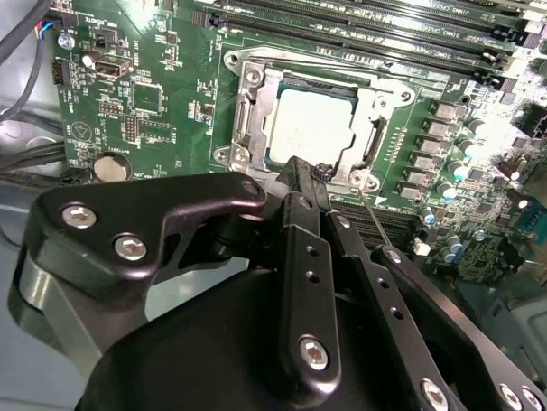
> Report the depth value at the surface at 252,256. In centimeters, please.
Approximately 11.4 centimeters.
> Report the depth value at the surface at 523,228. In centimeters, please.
Approximately 22.9 centimeters.
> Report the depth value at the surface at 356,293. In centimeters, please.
Approximately 9.5 centimeters.
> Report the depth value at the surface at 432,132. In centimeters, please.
Approximately 19.3 centimeters.
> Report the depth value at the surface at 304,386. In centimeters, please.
Approximately 5.8 centimeters.
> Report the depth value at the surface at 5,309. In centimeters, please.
Approximately 17.9 centimeters.
